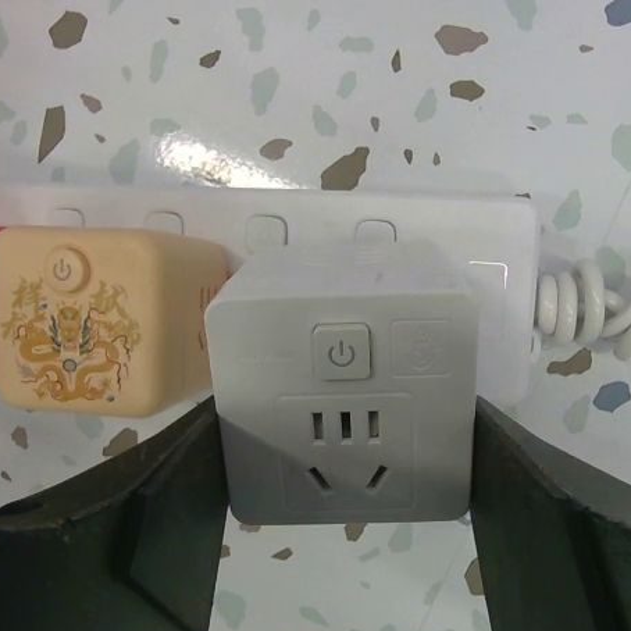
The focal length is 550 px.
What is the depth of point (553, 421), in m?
0.236
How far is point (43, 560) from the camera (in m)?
0.056
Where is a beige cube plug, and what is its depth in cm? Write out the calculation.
Position in the image: (97, 309)
Edges: (104, 412), (109, 229)
Apparent span = √((109 − 104)² + (412 − 229)²) = 183 px
Actual span ≈ 5.4 cm
Distance = focal length × actual span ÷ apparent span = 550 × 5.4 ÷ 183 = 16.2 cm
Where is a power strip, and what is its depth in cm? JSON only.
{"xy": [487, 236], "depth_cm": 20.1}
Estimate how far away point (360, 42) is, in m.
0.228
